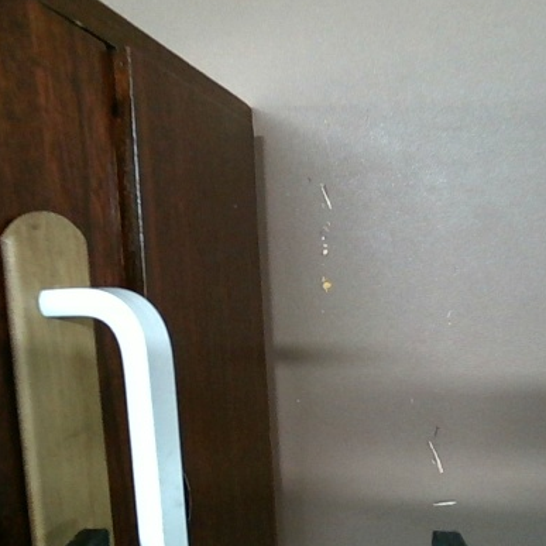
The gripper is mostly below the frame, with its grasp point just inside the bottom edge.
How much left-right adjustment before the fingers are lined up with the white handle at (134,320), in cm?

left: 3.3 centimeters

